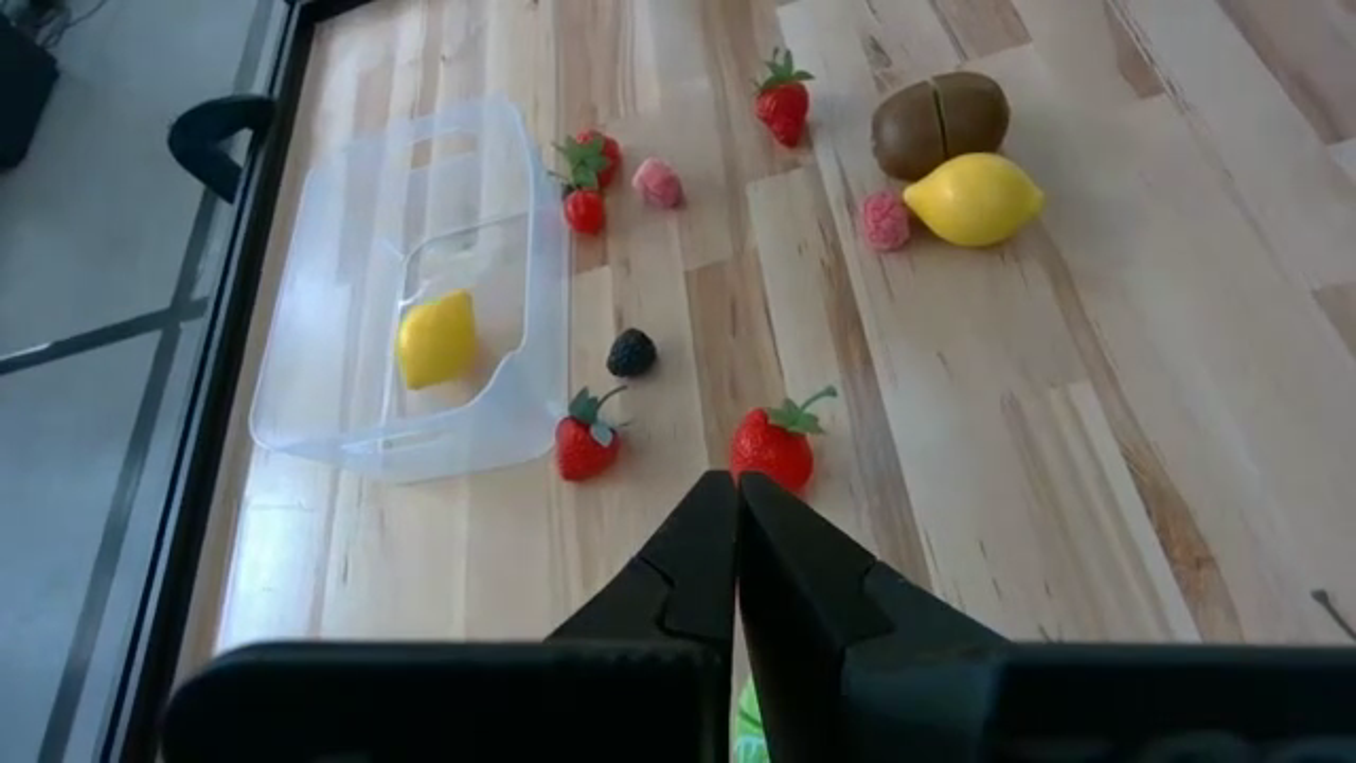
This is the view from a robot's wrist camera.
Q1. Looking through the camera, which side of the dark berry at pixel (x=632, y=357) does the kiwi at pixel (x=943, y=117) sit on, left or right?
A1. Right.

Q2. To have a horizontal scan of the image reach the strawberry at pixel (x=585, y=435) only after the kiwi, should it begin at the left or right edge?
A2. Right.

